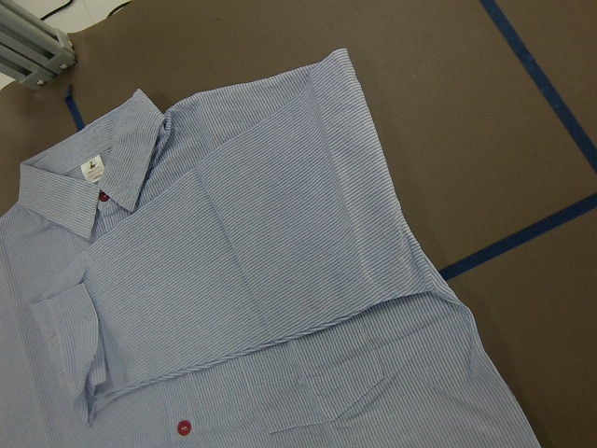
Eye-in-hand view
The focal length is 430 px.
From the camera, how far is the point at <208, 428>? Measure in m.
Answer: 0.378 m
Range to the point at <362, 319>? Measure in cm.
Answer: 35.7 cm
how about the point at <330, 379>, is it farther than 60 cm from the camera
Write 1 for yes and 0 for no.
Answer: 0
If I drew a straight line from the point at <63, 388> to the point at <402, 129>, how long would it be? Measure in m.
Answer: 0.406 m
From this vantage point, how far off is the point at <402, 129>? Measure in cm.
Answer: 37.3 cm
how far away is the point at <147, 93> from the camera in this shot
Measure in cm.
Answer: 44.5 cm
